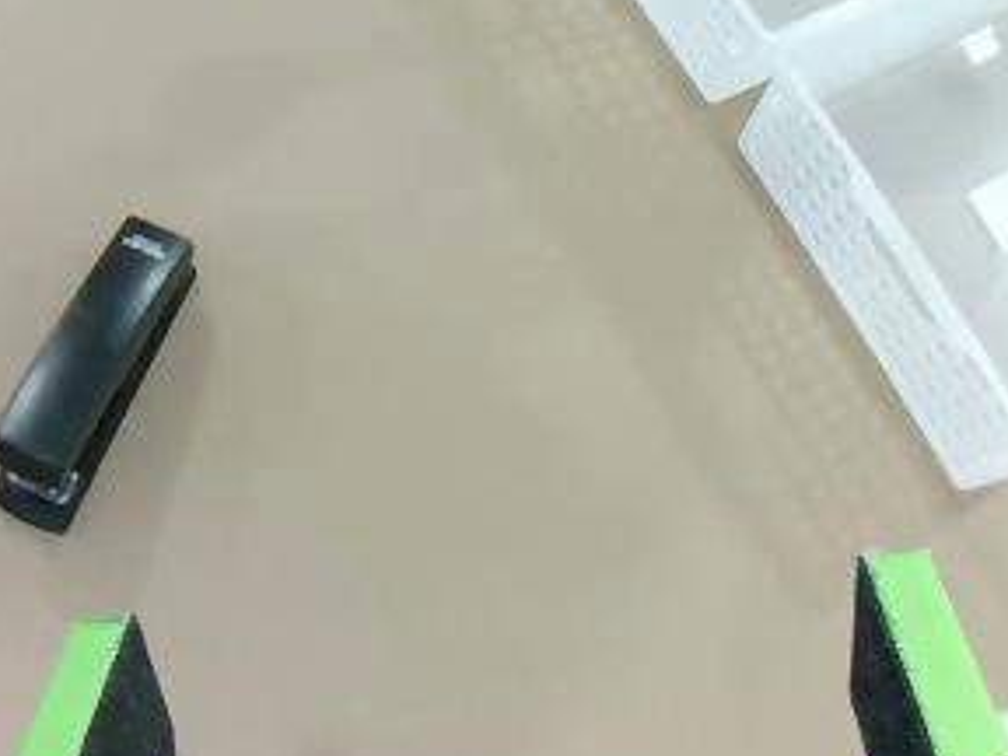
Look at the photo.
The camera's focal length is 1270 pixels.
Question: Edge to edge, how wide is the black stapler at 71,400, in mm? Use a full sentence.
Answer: From the image, the width of the black stapler at 71,400 is estimated at 37 mm.

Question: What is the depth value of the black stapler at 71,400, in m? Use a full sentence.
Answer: Along the camera's viewing axis, the black stapler at 71,400 is 0.426 m out.

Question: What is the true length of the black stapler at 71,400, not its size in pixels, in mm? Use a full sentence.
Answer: Taking its longest dimension, the black stapler at 71,400 measures about 119 mm.

